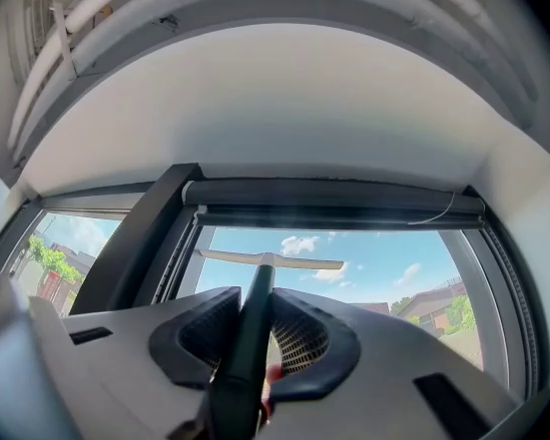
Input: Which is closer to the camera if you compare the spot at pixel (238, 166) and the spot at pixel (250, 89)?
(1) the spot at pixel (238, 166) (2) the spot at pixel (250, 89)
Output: 2
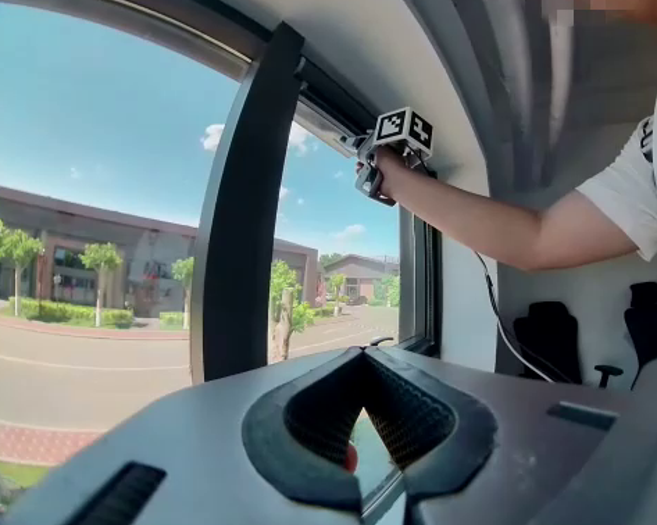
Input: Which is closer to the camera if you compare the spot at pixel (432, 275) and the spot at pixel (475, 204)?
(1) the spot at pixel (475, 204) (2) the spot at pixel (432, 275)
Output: 1
